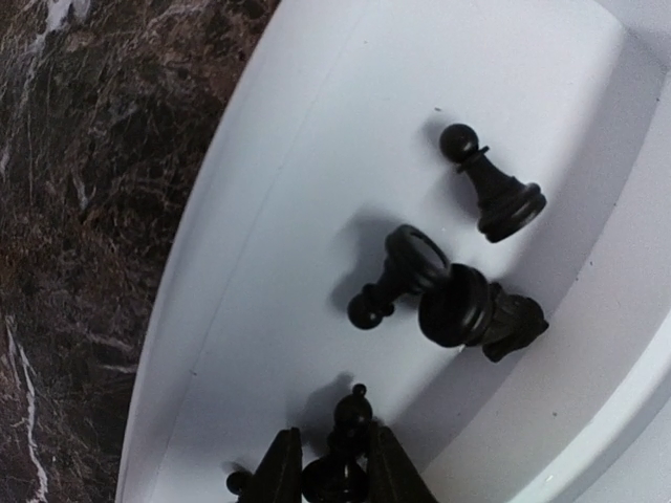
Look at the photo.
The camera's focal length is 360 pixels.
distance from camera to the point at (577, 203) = 6.7 centimeters
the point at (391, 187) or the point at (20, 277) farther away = The point at (20, 277)
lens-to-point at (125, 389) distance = 10.1 centimeters
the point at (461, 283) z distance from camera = 6.5 centimeters
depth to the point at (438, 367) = 8.2 centimeters
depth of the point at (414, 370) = 8.3 centimeters
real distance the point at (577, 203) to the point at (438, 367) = 5.1 centimeters
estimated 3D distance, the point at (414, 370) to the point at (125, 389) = 9.1 centimeters
